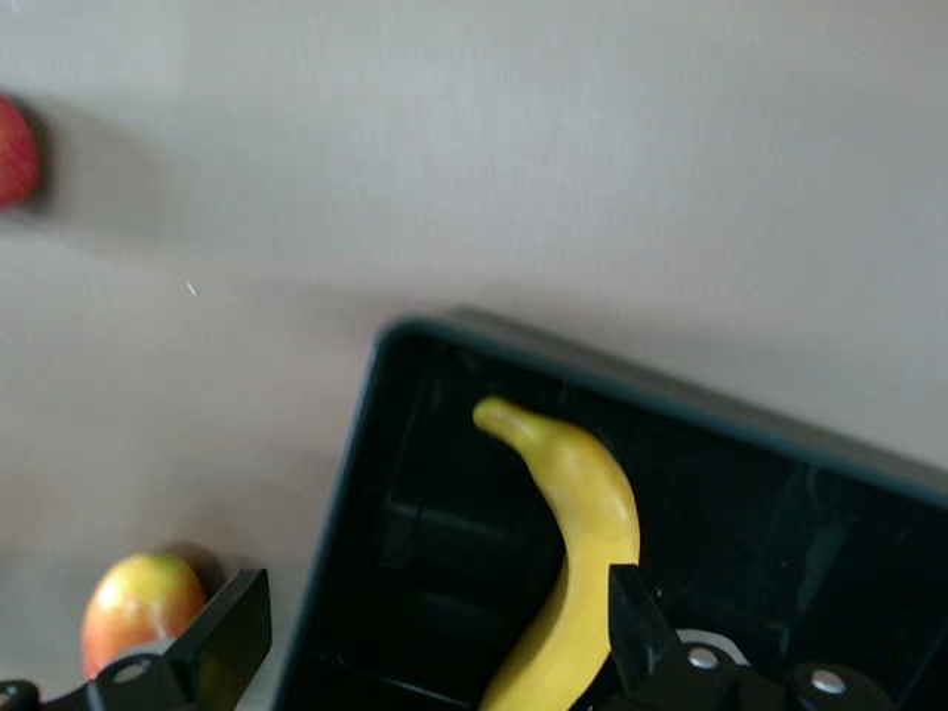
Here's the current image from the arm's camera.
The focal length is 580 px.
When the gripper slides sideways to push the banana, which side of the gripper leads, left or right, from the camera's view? right
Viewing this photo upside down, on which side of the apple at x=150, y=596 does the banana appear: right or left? left
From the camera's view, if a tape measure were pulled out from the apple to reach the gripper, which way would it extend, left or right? right
